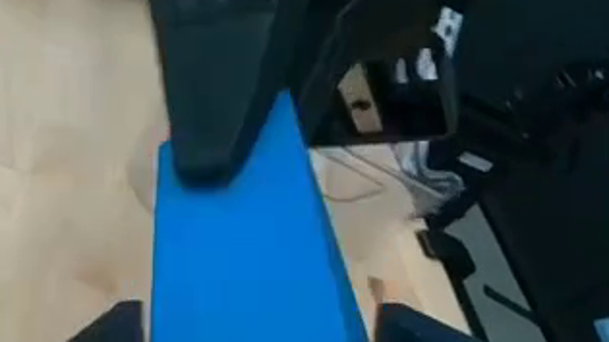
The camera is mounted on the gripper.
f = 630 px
(1) What's the camera's distance to the surface at (403,323)? In meters, please. Digits only.
Solution: 0.095
(2) From this vantage point, how far off is the surface at (503,145)? In meters, please. Digits only.
Solution: 0.785
(3) Depth estimate for the surface at (575,111), please. In meters, please. Digits only.
Solution: 0.760
(4) Depth of the surface at (200,169) from the viewer? In meters, please. Digits only.
Solution: 0.115
(5) Give the depth of the surface at (540,228) relative to the camera. In meters, please. Digits only.
Solution: 2.460
(6) Tell me the distance between the camera and the surface at (590,279). In meters, please. Digits only.
Solution: 2.254
(7) Camera distance of the surface at (381,103)? In meters, please. Digits only.
Solution: 0.221
